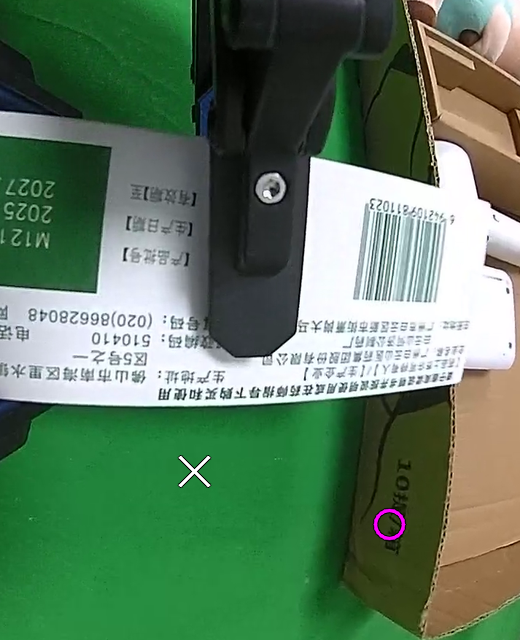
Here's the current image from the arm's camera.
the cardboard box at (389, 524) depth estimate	17.6cm
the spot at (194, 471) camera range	16.3cm
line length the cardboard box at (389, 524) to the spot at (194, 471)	8.9cm
